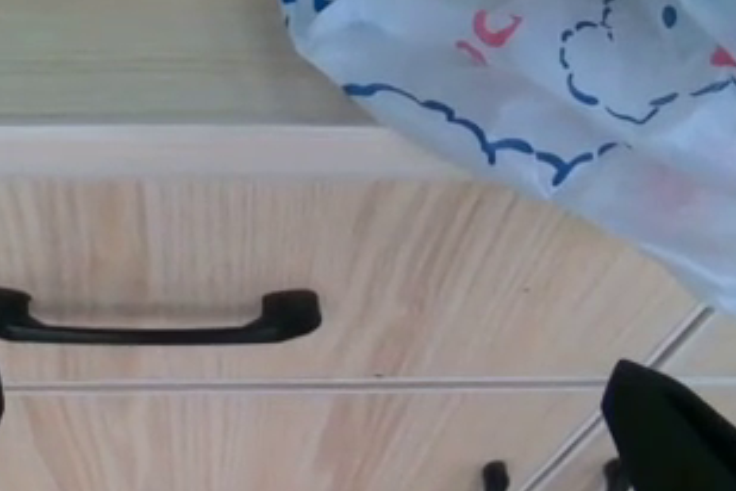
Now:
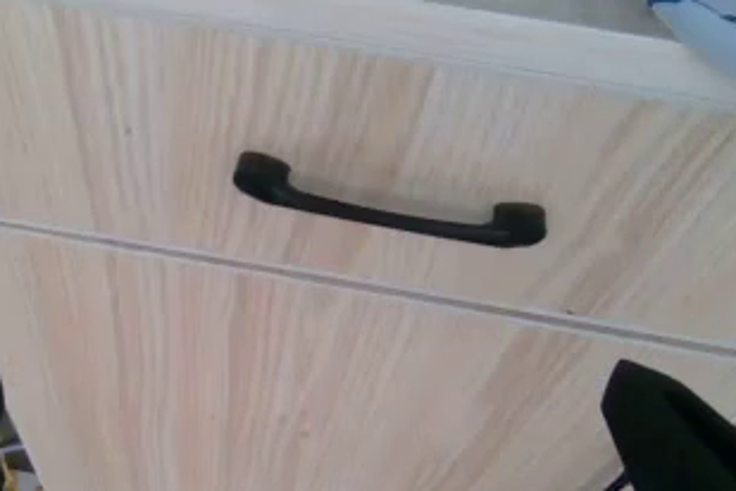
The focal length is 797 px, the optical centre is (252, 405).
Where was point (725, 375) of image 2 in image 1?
[551, 404]
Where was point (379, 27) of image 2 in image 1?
[62, 155]
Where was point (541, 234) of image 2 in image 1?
[317, 320]
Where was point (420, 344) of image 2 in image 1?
[238, 425]
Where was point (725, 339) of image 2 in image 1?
[540, 374]
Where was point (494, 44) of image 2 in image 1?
[195, 154]
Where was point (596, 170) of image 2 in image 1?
[353, 251]
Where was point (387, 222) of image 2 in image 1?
[144, 339]
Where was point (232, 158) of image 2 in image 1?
out of view
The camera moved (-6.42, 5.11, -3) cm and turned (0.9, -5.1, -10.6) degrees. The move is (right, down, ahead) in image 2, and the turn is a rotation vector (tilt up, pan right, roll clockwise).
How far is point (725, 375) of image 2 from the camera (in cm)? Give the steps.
Same point in image 1: (551, 404)
Lens distortion: small
With the camera's turn undone = (551, 404) rotated by (-0.9, 5.1, 10.6) degrees = (628, 481)
Shift in y = 481 - 375 = 106 px
Pixels from centre = 481 - 405 = 76 px
Depth = (focal length * move down - pixels from centre * move ahead) / shift = (797 * 5.11 - 76 * (-3)) / 106 = (4072.67 - (-228)) / 106 = 4300.67 / 106 = 40.6 cm
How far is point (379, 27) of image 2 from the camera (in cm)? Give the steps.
Same point in image 1: (62, 155)
Lens distortion: small
With the camera's turn undone = (62, 155) rotated by (-0.9, 5.1, 10.6) degrees = (183, 149)
Shift in x = 183 - 379 = -196 px
Pixels from centre = 183 - 252 = -69 px
Depth = (focal length * move right - pixels from centre * move ahead) / shift = (797 * (-6.42) - (-69) * (-3)) / (-196) = (-5116.74 - 207) / (-196) = -5323.74 / (-196) = 27.2 cm
